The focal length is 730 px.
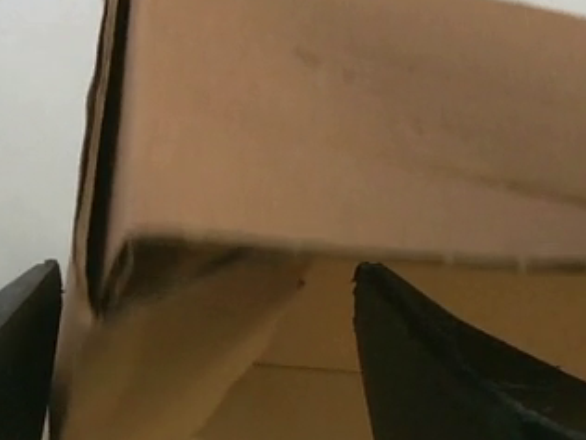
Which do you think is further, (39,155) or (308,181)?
(39,155)

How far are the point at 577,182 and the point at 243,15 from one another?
2.04 inches

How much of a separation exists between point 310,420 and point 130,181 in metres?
0.20

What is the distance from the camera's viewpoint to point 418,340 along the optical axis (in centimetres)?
10.8

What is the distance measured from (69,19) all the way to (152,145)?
0.28 metres

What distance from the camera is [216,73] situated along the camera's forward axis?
3.55 inches

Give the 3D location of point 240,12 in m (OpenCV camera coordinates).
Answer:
(-0.008, -0.029, 0.099)

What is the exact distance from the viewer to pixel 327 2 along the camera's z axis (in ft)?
0.35

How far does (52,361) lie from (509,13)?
103 mm

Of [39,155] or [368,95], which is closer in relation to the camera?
[368,95]

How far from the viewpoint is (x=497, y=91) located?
4.34 inches

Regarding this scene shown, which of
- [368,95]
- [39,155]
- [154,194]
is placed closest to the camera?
[154,194]

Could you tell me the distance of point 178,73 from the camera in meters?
0.09

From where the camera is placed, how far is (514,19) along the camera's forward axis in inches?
4.91

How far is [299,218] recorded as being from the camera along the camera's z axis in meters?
0.08

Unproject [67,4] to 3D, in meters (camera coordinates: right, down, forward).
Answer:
(-0.108, -0.104, 0.333)

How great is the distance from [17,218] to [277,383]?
0.12 m

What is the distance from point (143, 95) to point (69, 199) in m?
0.21

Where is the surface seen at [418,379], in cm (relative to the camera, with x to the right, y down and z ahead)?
(1.8, 2.3, 10.9)

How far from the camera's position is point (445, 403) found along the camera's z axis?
96mm

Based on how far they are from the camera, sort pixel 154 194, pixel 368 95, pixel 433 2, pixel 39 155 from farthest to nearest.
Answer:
1. pixel 39 155
2. pixel 433 2
3. pixel 368 95
4. pixel 154 194

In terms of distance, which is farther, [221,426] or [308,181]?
[221,426]

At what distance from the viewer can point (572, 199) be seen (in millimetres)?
102
